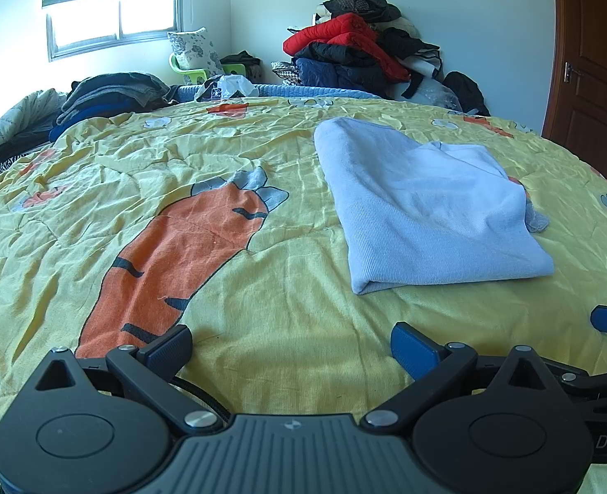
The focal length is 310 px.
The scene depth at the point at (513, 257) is 6.5 inches.
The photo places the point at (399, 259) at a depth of 6.5 inches.
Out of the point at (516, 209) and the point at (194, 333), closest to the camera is the point at (194, 333).
